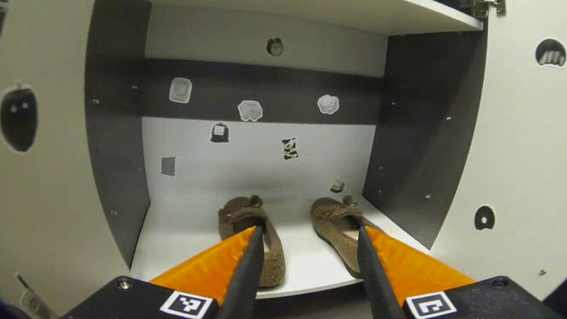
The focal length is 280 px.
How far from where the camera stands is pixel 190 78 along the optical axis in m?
0.450

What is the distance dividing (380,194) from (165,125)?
47.6 centimetres

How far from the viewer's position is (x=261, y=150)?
0.541 m

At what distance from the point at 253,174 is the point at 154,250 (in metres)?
0.266

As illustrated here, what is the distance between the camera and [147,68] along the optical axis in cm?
42.3

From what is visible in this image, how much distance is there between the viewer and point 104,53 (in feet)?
0.777

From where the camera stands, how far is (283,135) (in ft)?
1.765

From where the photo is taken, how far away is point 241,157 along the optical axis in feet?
1.761

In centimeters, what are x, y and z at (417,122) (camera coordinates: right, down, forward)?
(24.1, -6.9, 44.4)

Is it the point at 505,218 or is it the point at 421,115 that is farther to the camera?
the point at 421,115

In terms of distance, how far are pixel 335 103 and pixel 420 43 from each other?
0.219 m

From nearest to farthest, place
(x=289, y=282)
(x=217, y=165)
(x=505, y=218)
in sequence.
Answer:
(x=505, y=218) < (x=289, y=282) < (x=217, y=165)

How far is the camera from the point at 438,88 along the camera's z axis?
1.243 feet

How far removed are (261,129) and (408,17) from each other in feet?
1.143

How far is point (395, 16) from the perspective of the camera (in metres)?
0.323

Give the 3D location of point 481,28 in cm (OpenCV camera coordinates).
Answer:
(27.8, -19.8, 26.2)

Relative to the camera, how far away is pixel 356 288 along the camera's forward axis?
0.416m

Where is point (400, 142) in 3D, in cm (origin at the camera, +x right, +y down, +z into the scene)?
(22.9, -3.3, 49.8)

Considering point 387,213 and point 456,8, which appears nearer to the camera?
point 456,8

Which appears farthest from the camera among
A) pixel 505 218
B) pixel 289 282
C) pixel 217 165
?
pixel 217 165

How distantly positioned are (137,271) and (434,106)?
0.553 m

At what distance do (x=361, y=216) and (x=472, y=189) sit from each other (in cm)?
18.4

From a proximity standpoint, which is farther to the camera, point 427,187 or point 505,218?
point 427,187
